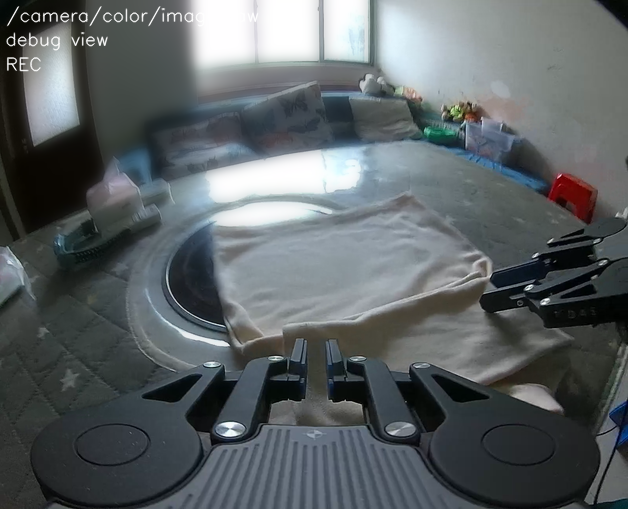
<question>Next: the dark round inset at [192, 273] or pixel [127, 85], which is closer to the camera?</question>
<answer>The dark round inset at [192, 273].</answer>
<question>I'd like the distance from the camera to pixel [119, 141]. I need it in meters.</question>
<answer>1.520 m.</answer>
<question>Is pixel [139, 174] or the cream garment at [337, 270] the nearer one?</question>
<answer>The cream garment at [337, 270].</answer>
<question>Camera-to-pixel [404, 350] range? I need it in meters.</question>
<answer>0.195 m.</answer>
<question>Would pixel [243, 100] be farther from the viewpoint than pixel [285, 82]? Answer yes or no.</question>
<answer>No.</answer>
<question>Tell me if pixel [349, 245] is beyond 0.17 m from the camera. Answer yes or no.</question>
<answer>Yes.</answer>
